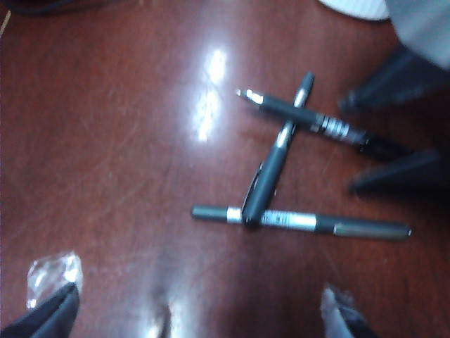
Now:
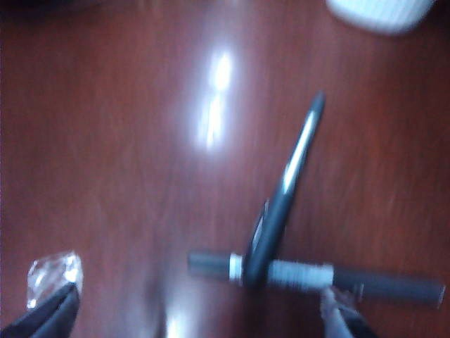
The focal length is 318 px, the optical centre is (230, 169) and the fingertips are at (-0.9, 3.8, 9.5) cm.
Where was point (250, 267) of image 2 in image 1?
[248, 208]
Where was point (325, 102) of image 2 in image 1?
[314, 80]
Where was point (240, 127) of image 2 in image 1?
[235, 107]
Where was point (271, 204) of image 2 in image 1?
[266, 161]
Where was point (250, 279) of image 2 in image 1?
[248, 217]
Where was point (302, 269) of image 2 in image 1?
[292, 214]
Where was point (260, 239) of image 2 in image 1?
[257, 188]
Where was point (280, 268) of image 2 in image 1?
[273, 214]
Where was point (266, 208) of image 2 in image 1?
[261, 167]
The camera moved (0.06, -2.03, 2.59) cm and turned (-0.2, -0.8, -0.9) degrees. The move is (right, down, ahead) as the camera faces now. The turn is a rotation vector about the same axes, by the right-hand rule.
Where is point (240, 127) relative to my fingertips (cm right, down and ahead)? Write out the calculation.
In image 1: (235, 107)
Lens distortion: small
Corrected for the turn = (235, 107) rotated by (0.2, 0.8, 0.9) degrees = (240, 106)
Shift in y = 106 − 127 = -21 px
Pixels from centre = 106 − 169 = -63 px
Depth = (focal length × move down − pixels from centre × move ahead) ÷ shift = (318 × (-2.03) − (-63) × 2.59) ÷ (-21) = (-645.54 − (-163.17)) ÷ (-21) = -482.37 ÷ (-21) = 23.0 cm
Right of the camera = (x − centre x) × depth ÷ focal length = (240 − 230) × 23.0 ÷ 318 = 0.7 cm
Down from the camera = (y − centre y) × depth ÷ focal length = (127 − 169) × 23.0 ÷ 318 = -3.0 cm
From the fingertips = (right, down, depth) − fingertips = (0.7, -3.0, 23.0) − (-0.9, 3.8, 9.5) = (1.6, -6.8, 13.5) cm
Between the fingers? no
